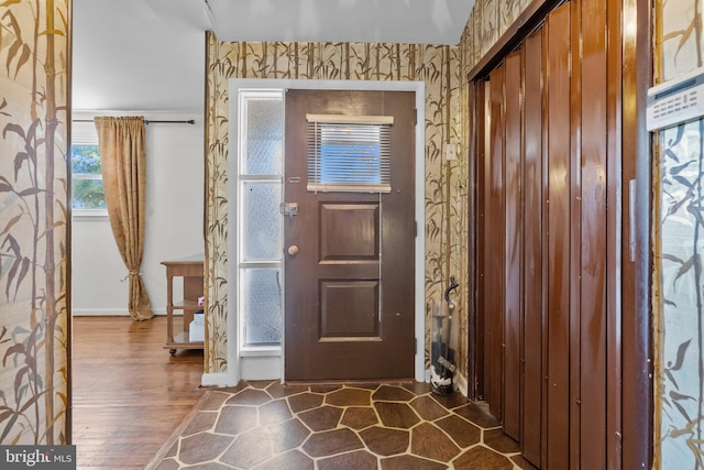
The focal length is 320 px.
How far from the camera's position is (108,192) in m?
3.74

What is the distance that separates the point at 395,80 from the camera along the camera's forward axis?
2193 mm

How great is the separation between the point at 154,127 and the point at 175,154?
41 cm

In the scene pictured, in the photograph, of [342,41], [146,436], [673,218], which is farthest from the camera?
[342,41]

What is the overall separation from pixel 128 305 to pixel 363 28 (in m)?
3.98

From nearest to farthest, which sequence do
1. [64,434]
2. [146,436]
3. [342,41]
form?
[64,434] → [146,436] → [342,41]

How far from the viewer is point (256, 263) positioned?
2.28 meters

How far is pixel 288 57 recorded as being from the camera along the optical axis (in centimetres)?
217

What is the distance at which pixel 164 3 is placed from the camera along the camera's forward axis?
79.7 inches

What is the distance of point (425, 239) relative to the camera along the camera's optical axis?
223 centimetres

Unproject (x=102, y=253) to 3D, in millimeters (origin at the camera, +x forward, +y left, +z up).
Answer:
(3910, 3088, -232)

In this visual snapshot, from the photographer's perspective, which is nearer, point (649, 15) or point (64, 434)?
point (64, 434)

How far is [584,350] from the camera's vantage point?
1.16 metres

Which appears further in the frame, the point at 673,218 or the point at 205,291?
the point at 205,291

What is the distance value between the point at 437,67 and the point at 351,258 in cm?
147

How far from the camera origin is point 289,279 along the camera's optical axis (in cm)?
219

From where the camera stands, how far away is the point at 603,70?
1081 mm

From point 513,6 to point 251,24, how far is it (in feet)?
5.05

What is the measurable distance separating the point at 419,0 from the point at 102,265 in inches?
174

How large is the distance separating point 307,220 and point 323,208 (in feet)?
0.47

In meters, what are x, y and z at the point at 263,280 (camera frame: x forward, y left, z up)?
(2.31, 0.65, -0.33)

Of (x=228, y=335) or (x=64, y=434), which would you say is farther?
(x=228, y=335)

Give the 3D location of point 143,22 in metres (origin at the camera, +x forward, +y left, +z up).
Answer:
(2.24, 1.48, 1.51)
